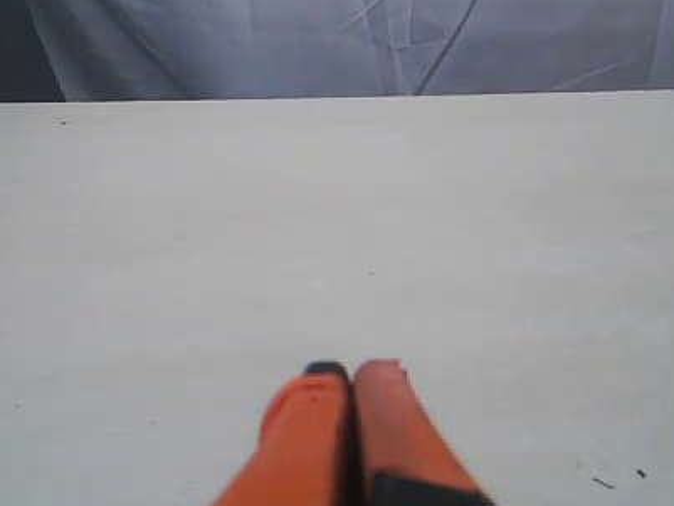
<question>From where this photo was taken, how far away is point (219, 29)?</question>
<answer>Its depth is about 81.6cm.</answer>
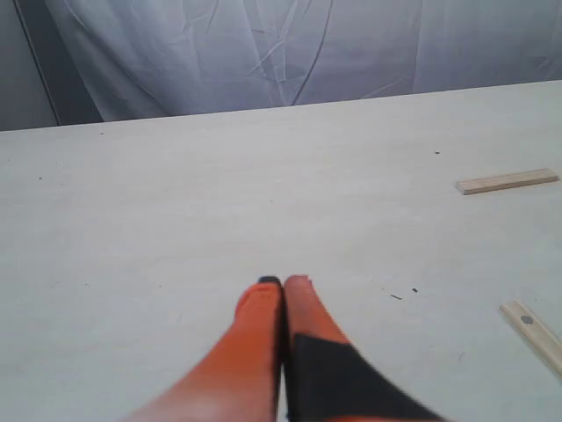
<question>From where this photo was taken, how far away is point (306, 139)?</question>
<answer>Its depth is about 58.9cm.</answer>
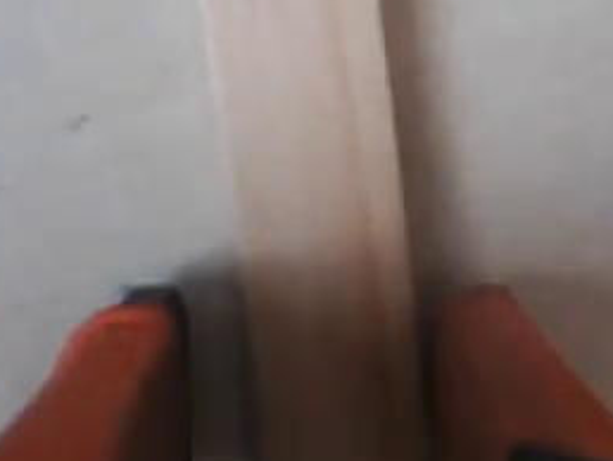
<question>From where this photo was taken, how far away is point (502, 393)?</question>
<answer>Its depth is about 9.7cm.</answer>
